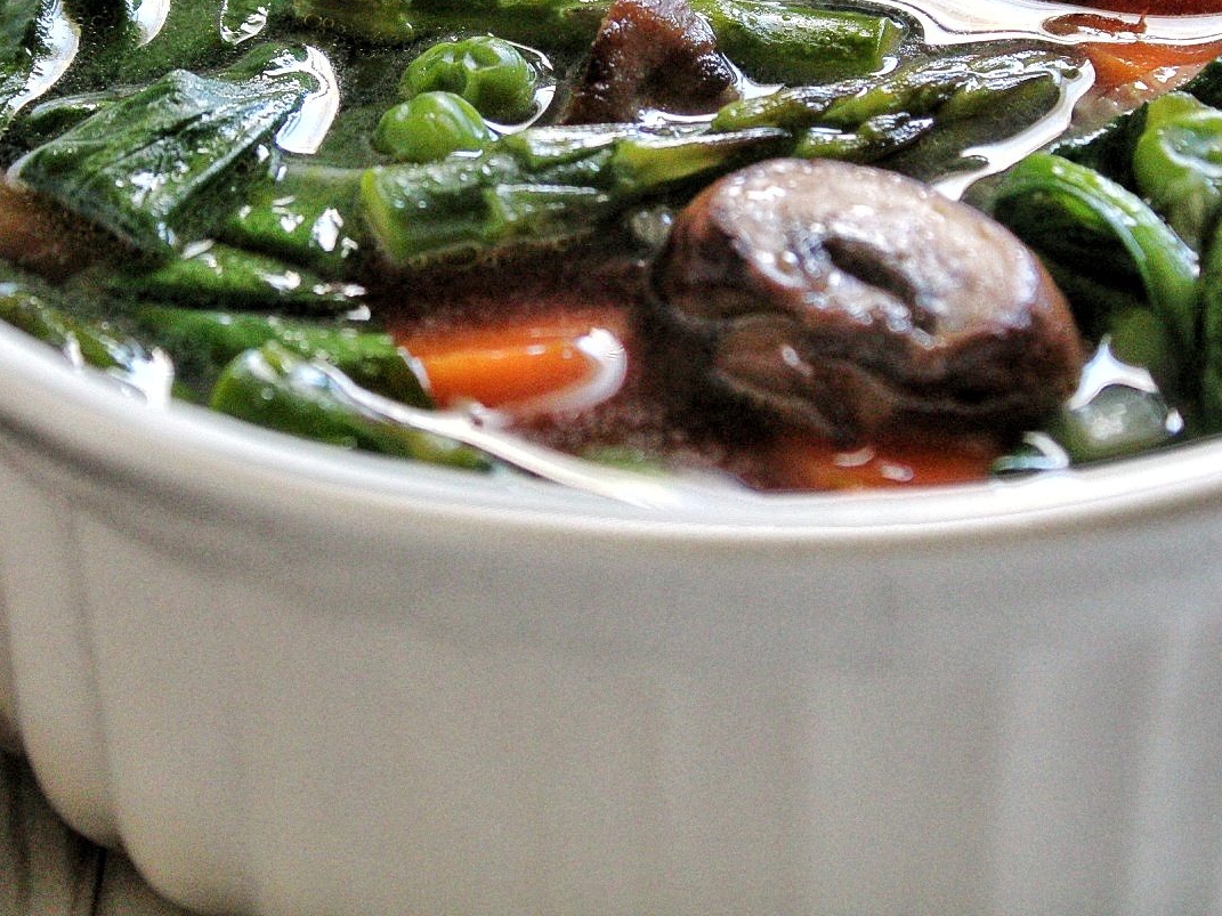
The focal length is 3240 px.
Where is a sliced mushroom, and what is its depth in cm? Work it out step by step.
Position in the image: (865, 306)
Edges: (668, 244), (1079, 367)
Span in pixels = sqrt((1079 - 668)^2 + (367 - 244)^2) = 429 px
Physical span ≈ 2.7 cm
Depth = focal length * physical span / span in pixels = 3240 * 2.7 / 429 = 20.4 cm
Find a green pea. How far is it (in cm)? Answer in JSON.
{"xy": [477, 76], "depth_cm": 22.8}
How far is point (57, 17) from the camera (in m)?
0.237
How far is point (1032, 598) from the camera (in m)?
0.170
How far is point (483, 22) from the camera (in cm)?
23.8
